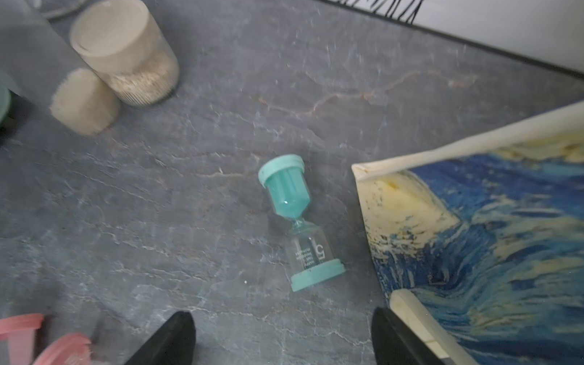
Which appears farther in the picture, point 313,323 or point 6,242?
point 6,242

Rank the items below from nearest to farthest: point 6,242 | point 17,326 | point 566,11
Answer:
1. point 17,326
2. point 6,242
3. point 566,11

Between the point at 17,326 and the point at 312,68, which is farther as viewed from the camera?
the point at 312,68

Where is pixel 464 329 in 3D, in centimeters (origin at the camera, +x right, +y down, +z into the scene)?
(10.1, 8.0, 14.6)

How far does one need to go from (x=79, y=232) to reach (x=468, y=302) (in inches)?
13.22

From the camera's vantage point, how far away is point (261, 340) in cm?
19.8

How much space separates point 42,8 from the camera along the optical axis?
0.367 meters

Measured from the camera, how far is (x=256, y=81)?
29.4 centimetres

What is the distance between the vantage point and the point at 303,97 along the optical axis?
28.3 centimetres

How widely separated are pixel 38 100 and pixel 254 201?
0.757 ft

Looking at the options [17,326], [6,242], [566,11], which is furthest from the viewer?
[566,11]

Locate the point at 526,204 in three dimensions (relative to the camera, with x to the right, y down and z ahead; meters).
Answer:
(0.099, 0.009, 0.107)

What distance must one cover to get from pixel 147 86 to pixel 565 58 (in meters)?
0.484

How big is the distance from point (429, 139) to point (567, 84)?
16.9 cm

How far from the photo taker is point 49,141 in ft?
0.905

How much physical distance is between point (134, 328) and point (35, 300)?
0.102 m

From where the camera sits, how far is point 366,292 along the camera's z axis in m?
0.209

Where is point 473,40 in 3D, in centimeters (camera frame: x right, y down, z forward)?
(23.8, -17.5, 32.9)

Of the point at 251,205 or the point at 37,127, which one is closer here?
the point at 251,205

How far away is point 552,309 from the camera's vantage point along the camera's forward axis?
0.115 m

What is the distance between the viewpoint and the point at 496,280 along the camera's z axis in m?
0.148

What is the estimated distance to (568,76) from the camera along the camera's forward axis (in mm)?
281
